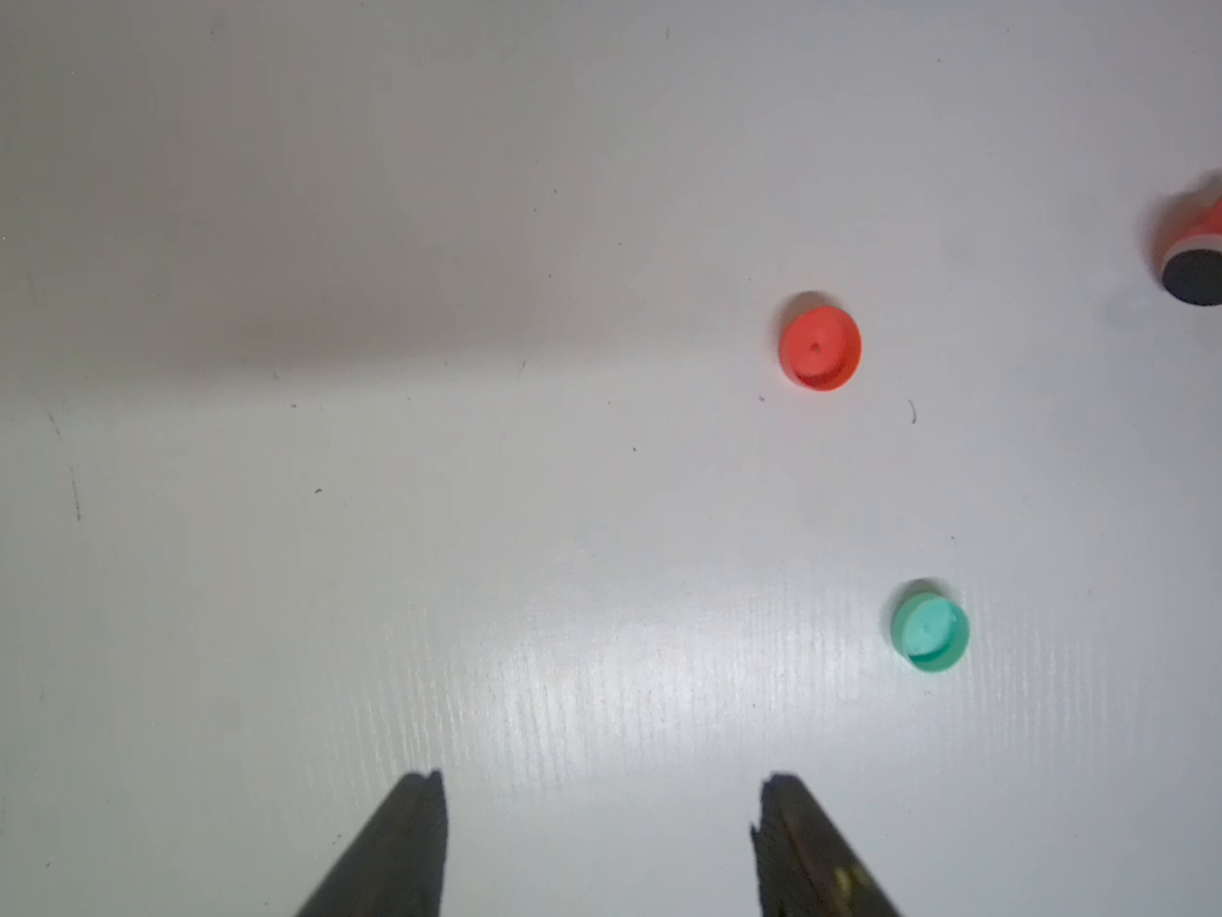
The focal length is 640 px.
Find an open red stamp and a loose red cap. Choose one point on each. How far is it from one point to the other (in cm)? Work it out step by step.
Open red stamp: pixel (1216, 250), depth ≈ 21.3 cm
Loose red cap: pixel (817, 346), depth ≈ 21.6 cm
Offset in the image plane ≈ 13.7 cm
Depth offset = 21.6 - 21.3 = 0.3 cm
Straight-line distance = sqrt(offset in the image plane^2 + depth offset^2) = sqrt(13.7^2 + 0.3^2) = 13.7 cm
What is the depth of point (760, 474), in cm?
22.1
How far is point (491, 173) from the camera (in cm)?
19.7
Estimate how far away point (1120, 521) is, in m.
0.243
